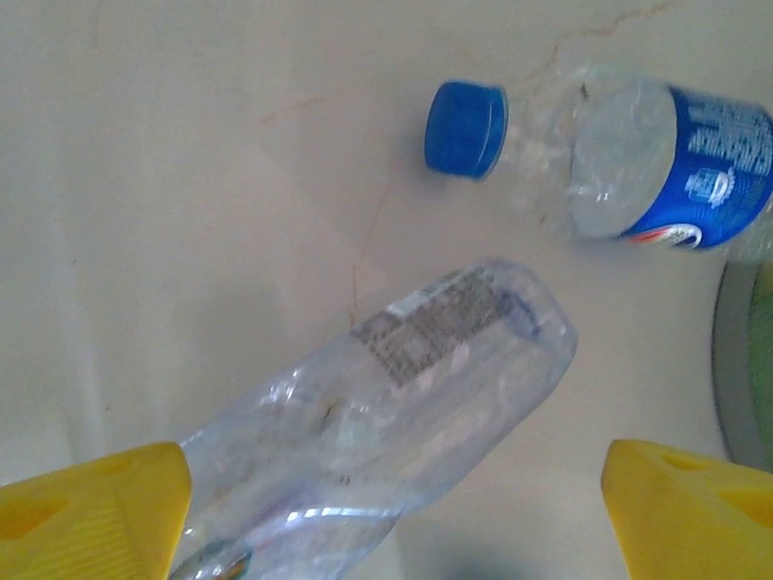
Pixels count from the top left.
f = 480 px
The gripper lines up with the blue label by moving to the right.
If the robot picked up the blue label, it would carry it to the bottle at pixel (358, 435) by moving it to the left in the frame.
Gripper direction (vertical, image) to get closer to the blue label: up.
